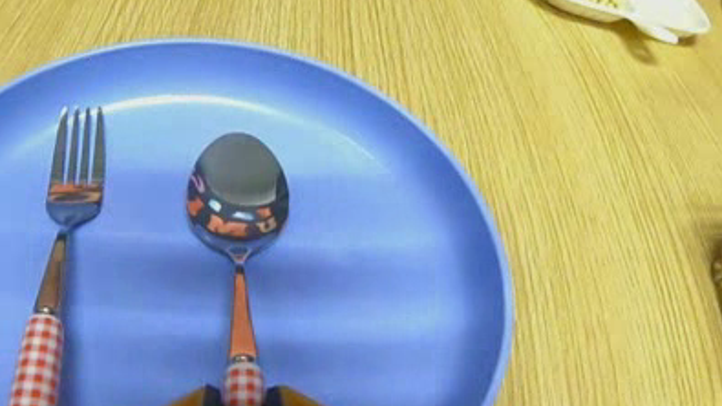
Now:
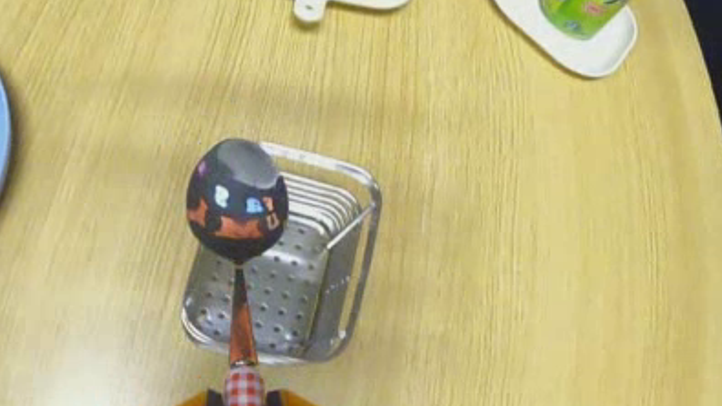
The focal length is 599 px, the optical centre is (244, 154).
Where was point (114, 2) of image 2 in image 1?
[443, 36]
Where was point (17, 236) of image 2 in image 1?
[512, 376]
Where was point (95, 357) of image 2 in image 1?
out of view
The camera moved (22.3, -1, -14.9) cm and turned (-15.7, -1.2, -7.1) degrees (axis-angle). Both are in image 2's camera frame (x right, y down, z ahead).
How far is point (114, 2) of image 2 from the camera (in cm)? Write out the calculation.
Match in image 1: (443, 36)
Lens distortion: too large to triangulate
Depth ≈ 42.3 cm
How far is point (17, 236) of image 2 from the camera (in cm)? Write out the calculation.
Match in image 1: (512, 376)
Lens distortion: too large to triangulate
Depth ≈ 34.0 cm
